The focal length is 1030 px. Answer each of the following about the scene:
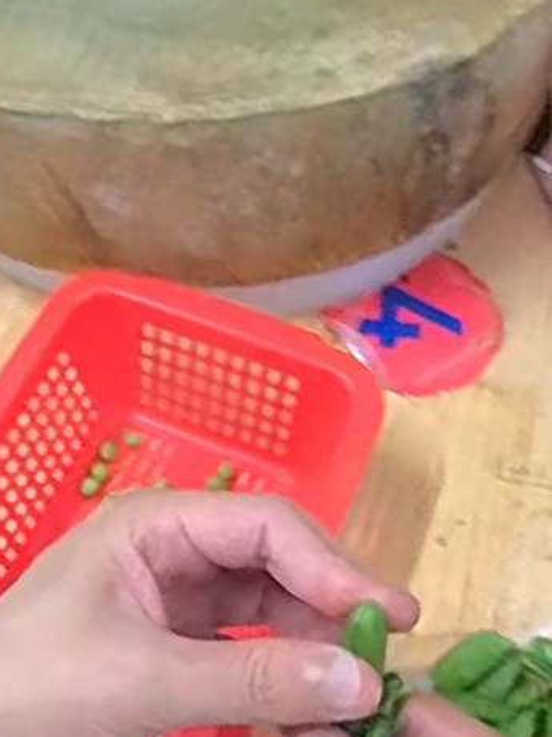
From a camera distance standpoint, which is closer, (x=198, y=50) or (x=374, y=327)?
(x=198, y=50)

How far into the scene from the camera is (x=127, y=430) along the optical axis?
510 millimetres

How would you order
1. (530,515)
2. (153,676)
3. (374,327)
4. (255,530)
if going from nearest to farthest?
(153,676)
(255,530)
(530,515)
(374,327)

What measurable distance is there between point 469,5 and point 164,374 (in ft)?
0.707

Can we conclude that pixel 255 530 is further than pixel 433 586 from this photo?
No

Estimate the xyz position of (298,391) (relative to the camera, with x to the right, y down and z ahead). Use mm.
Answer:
(10, 11, 467)

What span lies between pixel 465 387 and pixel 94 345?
0.193 m

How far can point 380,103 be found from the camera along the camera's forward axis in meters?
0.441

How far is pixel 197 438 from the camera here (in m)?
0.510

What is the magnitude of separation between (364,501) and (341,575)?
226mm

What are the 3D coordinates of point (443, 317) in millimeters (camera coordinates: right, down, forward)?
(89, -27, 563)

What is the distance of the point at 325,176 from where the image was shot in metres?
0.465

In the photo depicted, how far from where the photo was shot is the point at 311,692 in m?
0.271

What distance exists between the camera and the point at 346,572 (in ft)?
0.915

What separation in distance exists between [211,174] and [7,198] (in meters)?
0.106

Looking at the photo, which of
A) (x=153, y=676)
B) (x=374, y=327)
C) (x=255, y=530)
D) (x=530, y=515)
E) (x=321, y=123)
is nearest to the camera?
(x=153, y=676)

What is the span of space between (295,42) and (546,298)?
20.7cm

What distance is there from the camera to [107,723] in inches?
10.37

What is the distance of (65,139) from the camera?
0.434m

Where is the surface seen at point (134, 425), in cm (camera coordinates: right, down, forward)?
(-7.2, 2.9, 51.4)

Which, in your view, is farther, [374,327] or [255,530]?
[374,327]

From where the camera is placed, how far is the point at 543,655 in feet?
1.378

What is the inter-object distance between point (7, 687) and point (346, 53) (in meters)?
0.300
